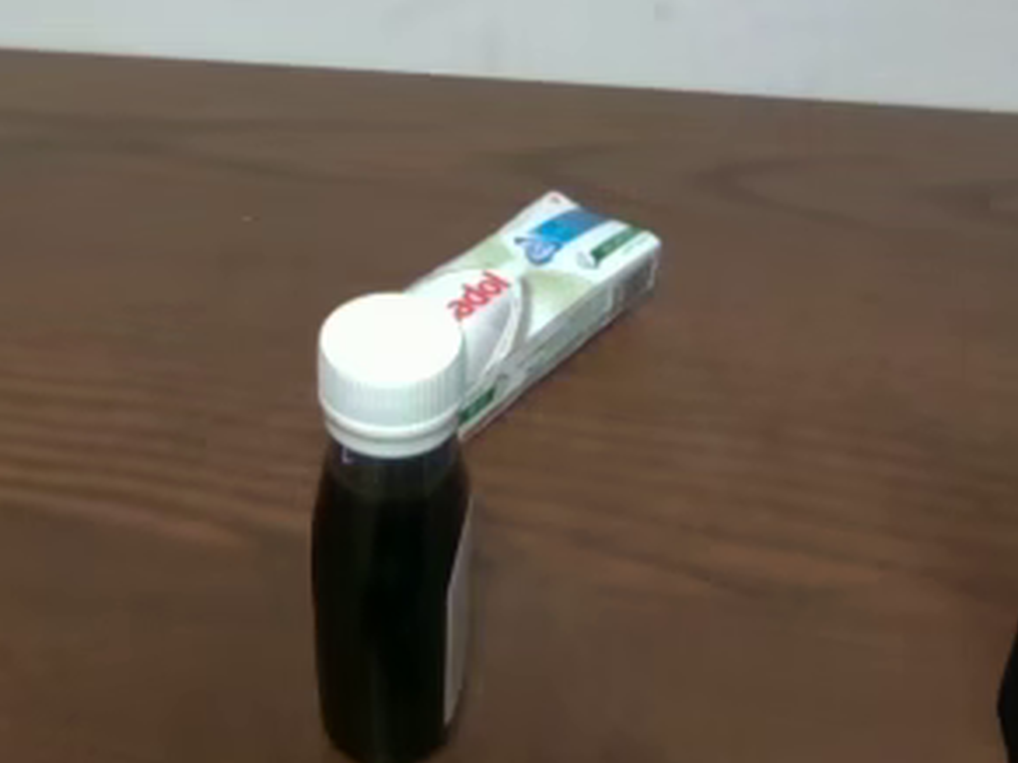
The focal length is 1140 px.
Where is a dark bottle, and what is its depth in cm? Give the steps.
Pixel: (397, 481)
Edges: (313, 532), (467, 532)
Apparent size = 467 - 313 = 154 px
Real size: about 3.4 cm
Depth = focal length * real size / apparent size = 1140 * 3.4 / 154 = 25.2 cm
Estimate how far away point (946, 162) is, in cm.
54.3
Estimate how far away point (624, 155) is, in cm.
54.4
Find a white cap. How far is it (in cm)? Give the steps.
Pixel: (386, 337)
Edges: (391, 295), (391, 453)
Apparent size = 453 - 295 = 158 px
Real size: about 3.2 cm
Depth = focal length * real size / apparent size = 1140 * 3.2 / 158 = 23.1 cm
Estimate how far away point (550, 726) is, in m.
0.281
